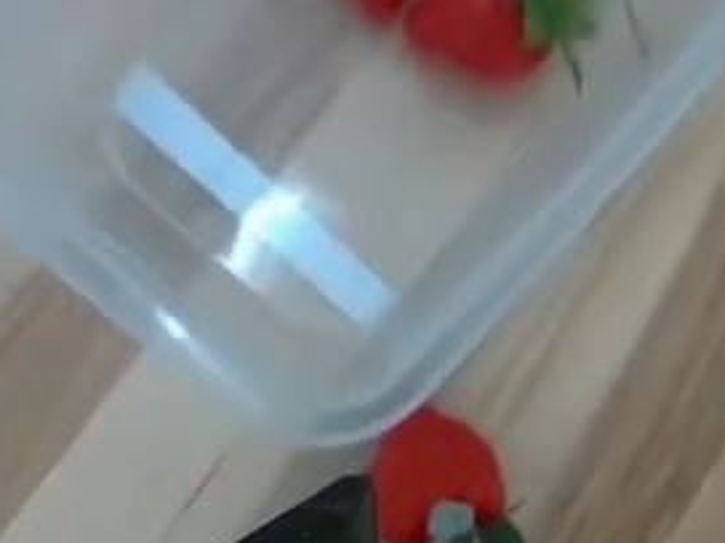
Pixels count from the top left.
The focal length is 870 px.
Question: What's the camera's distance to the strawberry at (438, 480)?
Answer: Close to 18.5 cm.

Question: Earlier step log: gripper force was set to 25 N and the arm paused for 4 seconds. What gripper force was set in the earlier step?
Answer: The gripper force was set to 25 N.

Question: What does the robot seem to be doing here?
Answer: It seems to be picking up red fruits and putting them into a clear container.

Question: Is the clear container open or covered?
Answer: It looks open, with no lid visible on it.

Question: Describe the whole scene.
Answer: A clear plastic container sits on a wooden surface with light and dark strips, and bright light reflects off its base. Red fruits with some green on them are inside it at the top of the view. Another red fruit is just outside the container near the bottom, next to dark gripper parts.

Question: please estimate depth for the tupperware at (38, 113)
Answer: Depth: 22.1 cm.

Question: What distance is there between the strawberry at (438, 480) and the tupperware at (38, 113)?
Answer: The distance is about 12.8 cm.

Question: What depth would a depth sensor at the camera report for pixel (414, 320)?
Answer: Looks like 21.2 cm.

